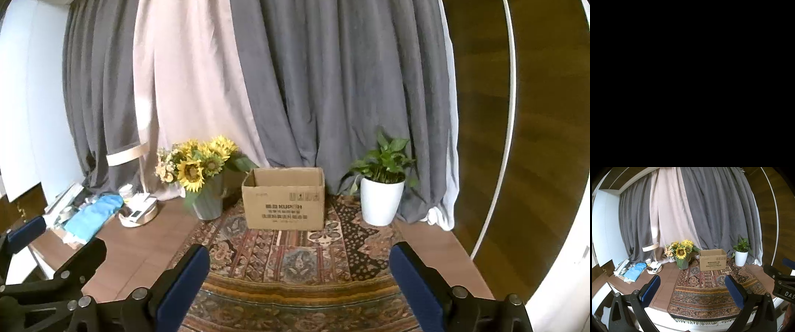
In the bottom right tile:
I'd like to know the width of the open cardboard box at pixel (712, 260).

Approximately 23.1cm.

How far is the patterned rug at pixel (706, 294) from where the picture was taken?

Approximately 43.9cm.

I want to know how far the open cardboard box at pixel (712, 260) is from the camera.

Approximately 62.9cm.

